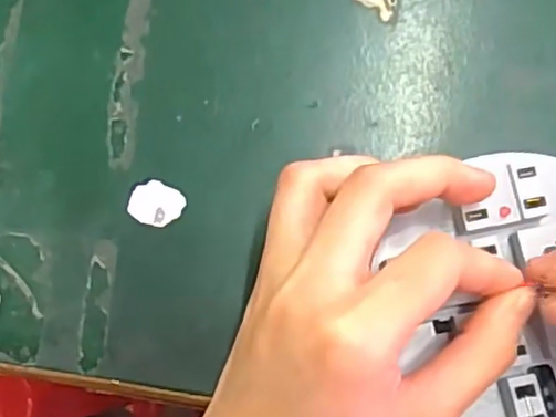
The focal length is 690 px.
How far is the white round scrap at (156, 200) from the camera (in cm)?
27.4
